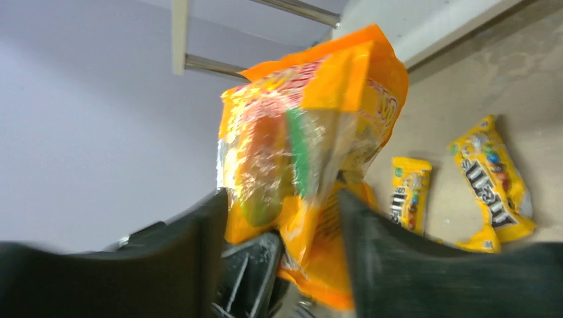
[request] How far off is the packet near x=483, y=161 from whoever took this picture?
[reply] 29.6 centimeters
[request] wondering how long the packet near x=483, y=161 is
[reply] 12.1 centimeters
